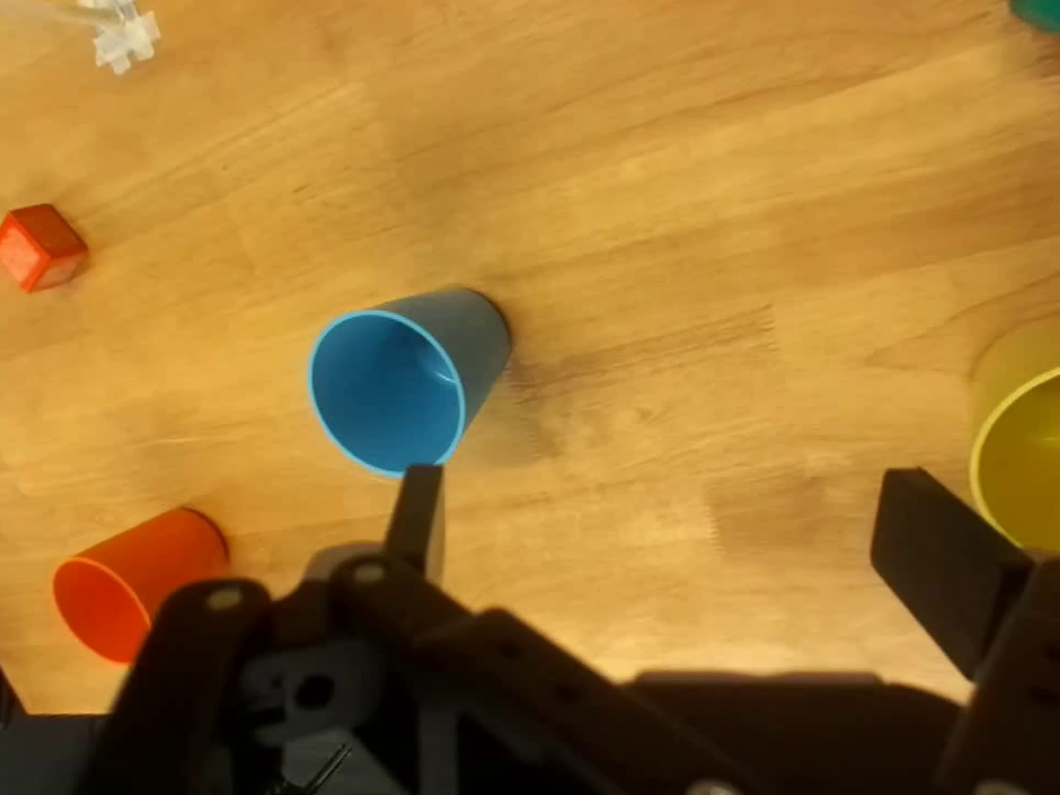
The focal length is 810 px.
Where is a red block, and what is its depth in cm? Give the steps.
Position in the image: (39, 250)
Endpoints: (9, 271), (66, 222)
Apparent size = √((66 - 9)² + (271 - 222)²) = 75 px
True size ≈ 4.4 cm
Depth = focal length × true size / apparent size = 810 × 4.4 / 75 = 47.5 cm
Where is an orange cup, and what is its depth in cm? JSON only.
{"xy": [176, 553], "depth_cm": 50.8}
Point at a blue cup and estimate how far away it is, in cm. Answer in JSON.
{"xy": [411, 354], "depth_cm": 42.2}
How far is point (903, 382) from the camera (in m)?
0.350
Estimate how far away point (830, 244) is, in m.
0.340
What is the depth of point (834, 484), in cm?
37.9
